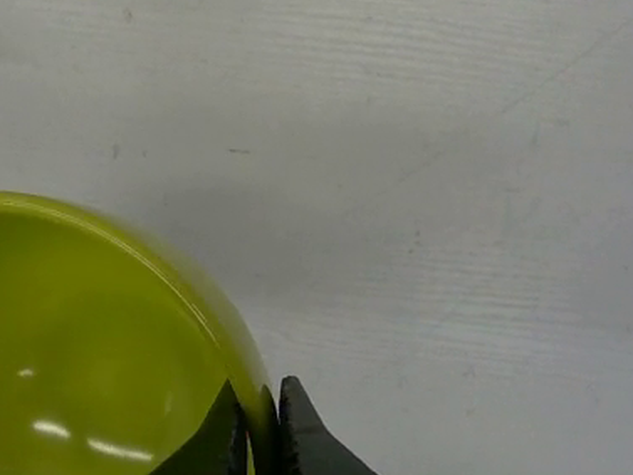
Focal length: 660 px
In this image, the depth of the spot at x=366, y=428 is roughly 355 mm.
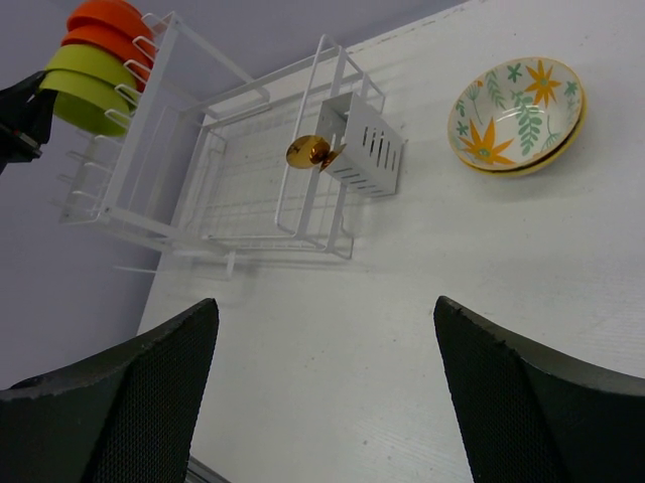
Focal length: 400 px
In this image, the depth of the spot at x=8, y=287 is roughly 694 mm.
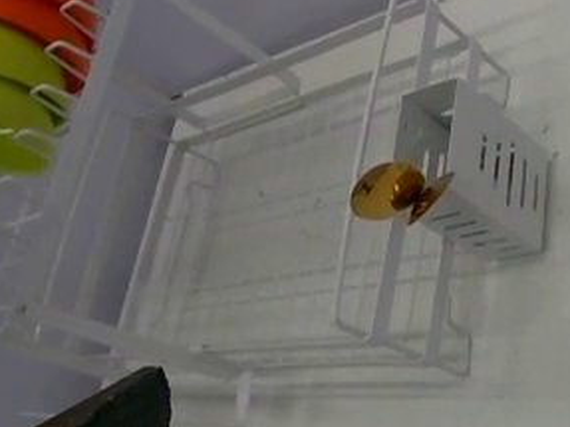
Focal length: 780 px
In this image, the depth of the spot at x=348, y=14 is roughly 838 mm.
